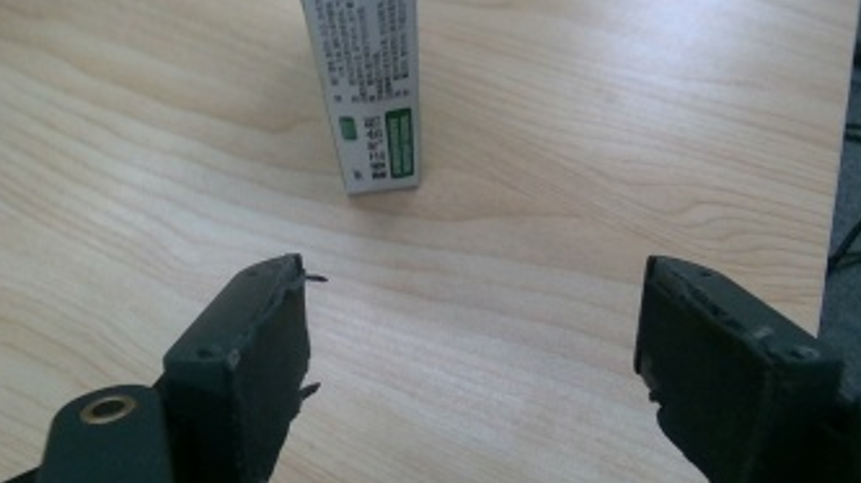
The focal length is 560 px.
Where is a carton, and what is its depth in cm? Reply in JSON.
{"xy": [365, 71], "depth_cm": 15.4}
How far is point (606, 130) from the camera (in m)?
0.225
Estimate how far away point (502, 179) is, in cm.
21.3
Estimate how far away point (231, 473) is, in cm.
7.2
